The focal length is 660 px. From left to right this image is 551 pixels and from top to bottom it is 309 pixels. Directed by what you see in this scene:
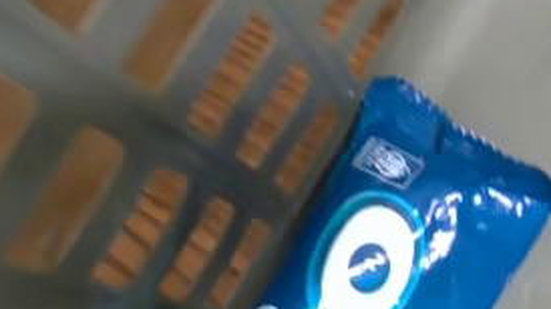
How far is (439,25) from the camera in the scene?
19.3 centimetres

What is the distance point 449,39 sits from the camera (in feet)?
0.639

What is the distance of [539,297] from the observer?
0.571 ft

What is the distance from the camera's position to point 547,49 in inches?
7.49

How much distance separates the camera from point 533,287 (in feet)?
0.574

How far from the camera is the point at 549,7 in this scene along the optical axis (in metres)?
0.193
